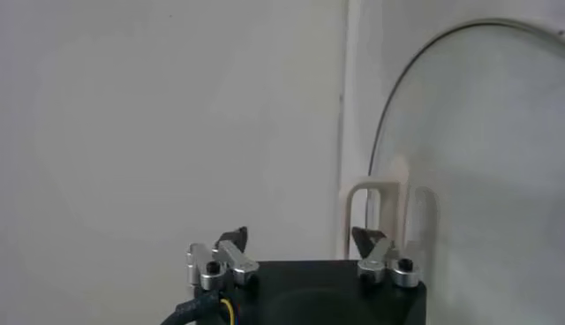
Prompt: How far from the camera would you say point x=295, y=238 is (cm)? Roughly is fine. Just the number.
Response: 57

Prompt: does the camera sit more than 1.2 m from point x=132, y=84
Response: no

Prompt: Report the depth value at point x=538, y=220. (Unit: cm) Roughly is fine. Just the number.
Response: 13

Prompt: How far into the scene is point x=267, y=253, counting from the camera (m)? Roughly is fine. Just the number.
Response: 0.57

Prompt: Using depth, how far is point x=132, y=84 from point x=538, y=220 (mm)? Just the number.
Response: 582

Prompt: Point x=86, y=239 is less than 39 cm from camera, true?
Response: no

